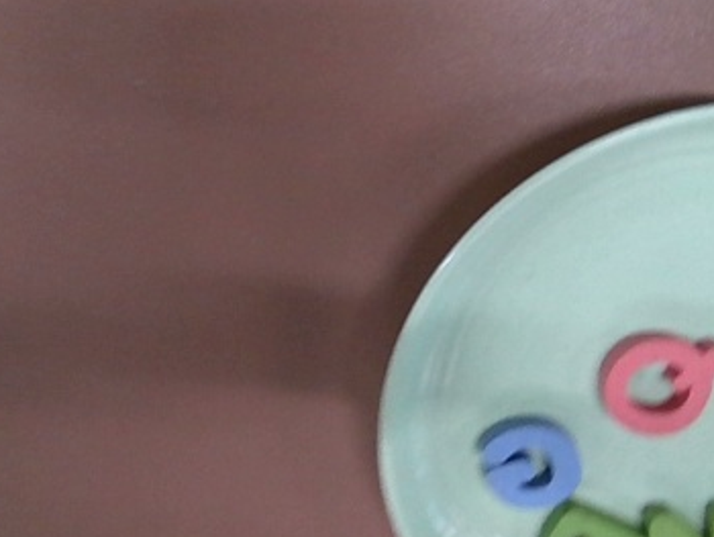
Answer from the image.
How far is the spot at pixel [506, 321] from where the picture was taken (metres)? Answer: That's 0.248 m.
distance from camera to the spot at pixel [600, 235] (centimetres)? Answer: About 23.8 cm from the camera.
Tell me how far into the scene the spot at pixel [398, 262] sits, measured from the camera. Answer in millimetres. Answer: About 249 mm from the camera.
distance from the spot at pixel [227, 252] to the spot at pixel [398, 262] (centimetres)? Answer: About 5.5 cm, straight-line.
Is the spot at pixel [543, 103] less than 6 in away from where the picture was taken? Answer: no
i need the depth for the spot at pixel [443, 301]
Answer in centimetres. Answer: 23.9 cm from the camera.
